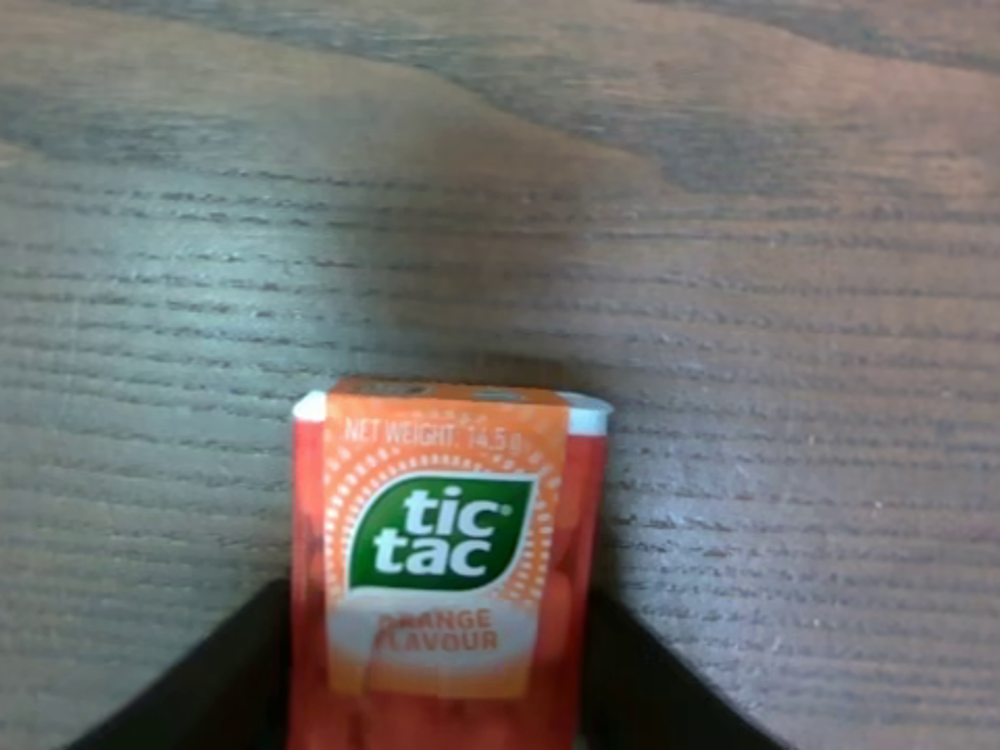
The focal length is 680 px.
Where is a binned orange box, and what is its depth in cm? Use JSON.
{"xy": [448, 471], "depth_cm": 7.8}
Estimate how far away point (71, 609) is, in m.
0.096
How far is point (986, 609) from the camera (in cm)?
10.0
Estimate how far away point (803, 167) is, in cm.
9.3
